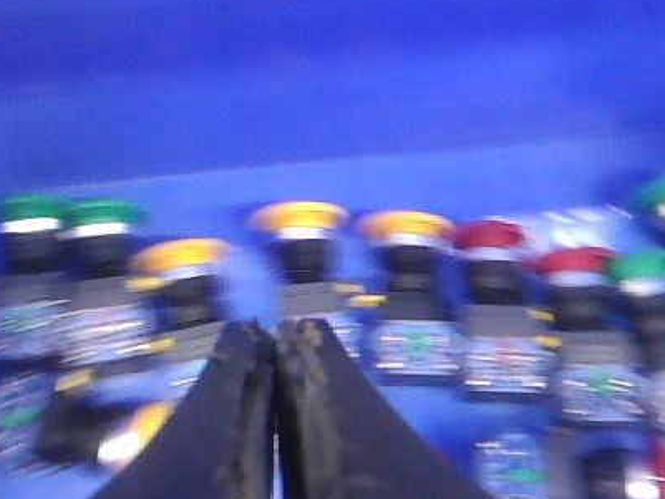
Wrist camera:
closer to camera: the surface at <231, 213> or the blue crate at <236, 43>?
blue crate at <236, 43>
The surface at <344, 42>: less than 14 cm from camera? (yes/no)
no
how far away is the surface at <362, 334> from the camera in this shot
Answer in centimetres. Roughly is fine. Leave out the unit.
36
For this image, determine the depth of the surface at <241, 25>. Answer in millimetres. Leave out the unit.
298
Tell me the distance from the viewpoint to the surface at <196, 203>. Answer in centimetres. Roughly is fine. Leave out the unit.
39
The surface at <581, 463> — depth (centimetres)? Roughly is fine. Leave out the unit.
34
